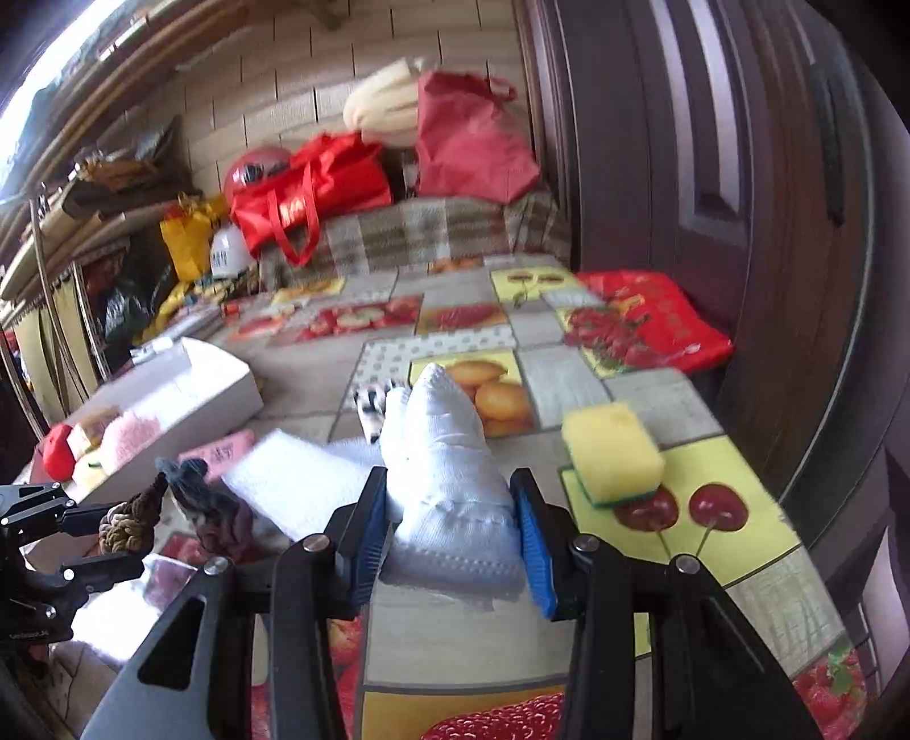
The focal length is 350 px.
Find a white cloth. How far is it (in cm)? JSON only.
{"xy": [456, 541], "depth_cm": 9.0}
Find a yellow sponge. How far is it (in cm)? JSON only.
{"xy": [617, 461], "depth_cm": 16.3}
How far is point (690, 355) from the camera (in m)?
0.464
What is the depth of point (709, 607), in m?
0.049
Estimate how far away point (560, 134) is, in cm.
62.8
